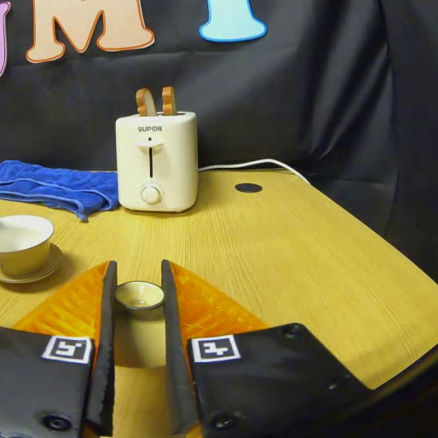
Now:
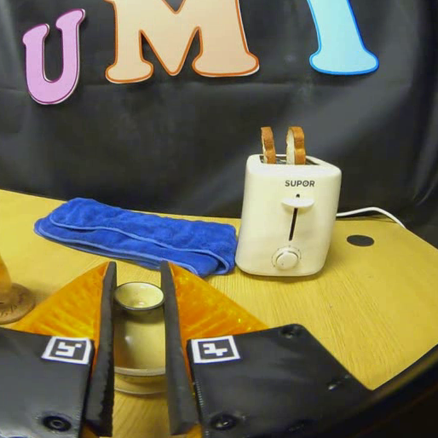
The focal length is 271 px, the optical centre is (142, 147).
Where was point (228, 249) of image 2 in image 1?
[112, 189]
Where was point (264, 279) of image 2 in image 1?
[140, 213]
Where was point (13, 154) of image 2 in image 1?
out of view
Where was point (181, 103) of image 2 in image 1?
[90, 75]
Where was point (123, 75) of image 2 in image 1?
[41, 55]
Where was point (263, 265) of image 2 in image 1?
[136, 200]
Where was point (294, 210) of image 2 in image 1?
[148, 150]
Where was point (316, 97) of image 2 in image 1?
[206, 62]
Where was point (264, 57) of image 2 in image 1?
[159, 31]
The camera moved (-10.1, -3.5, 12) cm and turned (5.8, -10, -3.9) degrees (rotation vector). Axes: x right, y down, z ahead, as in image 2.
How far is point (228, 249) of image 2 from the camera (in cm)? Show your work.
Same point in image 1: (112, 189)
Lens distortion: too large to triangulate
Depth by eye: about 35.6 cm
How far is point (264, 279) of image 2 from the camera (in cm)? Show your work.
Same point in image 1: (140, 213)
Lens distortion: too large to triangulate
Depth by eye: about 30.3 cm
